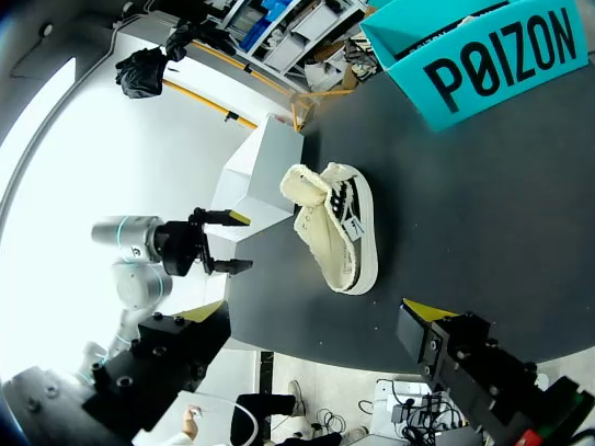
**Question:** What's the range from the camera to the surface at (123, 150)? Give it in m. Roughly is fine.
**Answer:** 1.4

**Question:** Could you estimate how far the surface at (238, 80) is from the camera? Give it in m. Roughly is fine.
**Answer:** 1.9

**Question:** Is the surface at (404, 104) less than 0.3m away from where the picture was taken? True or false?
**Answer:** false

**Question:** i need the depth for the surface at (300, 401)
Give it in m. Roughly is fine.
**Answer:** 1.2

